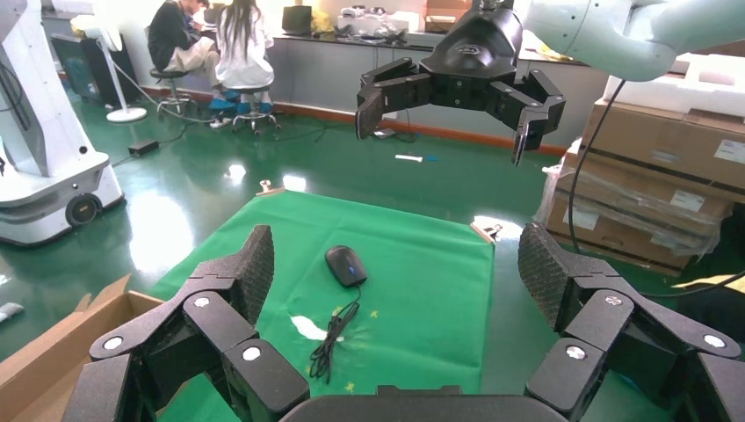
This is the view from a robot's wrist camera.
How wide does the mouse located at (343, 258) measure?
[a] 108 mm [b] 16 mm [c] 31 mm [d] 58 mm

[d]

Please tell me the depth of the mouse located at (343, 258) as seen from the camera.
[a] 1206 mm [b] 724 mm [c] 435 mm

[b]

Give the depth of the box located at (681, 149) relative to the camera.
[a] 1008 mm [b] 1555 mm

[b]

